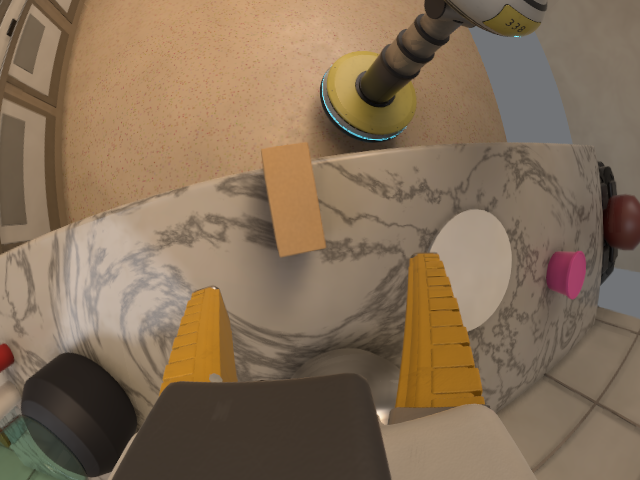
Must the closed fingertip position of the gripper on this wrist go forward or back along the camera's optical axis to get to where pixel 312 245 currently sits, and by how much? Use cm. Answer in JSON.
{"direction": "forward", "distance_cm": 14.5}

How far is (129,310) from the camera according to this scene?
362 millimetres

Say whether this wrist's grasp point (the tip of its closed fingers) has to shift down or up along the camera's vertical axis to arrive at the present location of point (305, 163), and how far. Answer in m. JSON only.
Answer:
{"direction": "up", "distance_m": 0.122}

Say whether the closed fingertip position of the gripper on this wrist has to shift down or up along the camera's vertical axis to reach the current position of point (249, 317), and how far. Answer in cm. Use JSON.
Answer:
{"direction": "down", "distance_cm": 9.3}

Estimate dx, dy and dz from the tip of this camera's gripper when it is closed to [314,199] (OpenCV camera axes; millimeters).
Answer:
(-4, -80, 141)

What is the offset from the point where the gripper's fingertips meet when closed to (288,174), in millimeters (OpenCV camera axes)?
(-34, -108, 133)

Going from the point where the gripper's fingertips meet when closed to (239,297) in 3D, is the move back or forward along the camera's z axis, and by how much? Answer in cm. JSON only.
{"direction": "forward", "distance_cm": 23.2}

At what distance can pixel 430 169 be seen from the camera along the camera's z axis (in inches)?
17.43

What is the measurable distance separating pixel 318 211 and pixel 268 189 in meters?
0.064

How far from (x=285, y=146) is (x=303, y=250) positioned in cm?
12.5

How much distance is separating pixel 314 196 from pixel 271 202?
51mm

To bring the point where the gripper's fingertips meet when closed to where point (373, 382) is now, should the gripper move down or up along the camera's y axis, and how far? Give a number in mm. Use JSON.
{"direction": "down", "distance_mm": 151}

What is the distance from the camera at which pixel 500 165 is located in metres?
0.478

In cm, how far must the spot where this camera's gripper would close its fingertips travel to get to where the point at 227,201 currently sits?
27.2

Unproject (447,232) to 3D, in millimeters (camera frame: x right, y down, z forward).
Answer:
(236, -14, 450)

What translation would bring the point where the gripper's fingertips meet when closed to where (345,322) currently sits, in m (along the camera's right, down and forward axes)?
(0.046, 0.109, 0.270)

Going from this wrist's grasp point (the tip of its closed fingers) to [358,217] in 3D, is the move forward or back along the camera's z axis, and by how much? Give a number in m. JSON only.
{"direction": "forward", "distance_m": 0.258}

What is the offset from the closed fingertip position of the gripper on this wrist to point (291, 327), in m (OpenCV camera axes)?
(-0.044, 0.112, 0.252)

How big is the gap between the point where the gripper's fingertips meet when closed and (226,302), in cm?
27.9

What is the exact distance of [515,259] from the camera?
0.509 metres
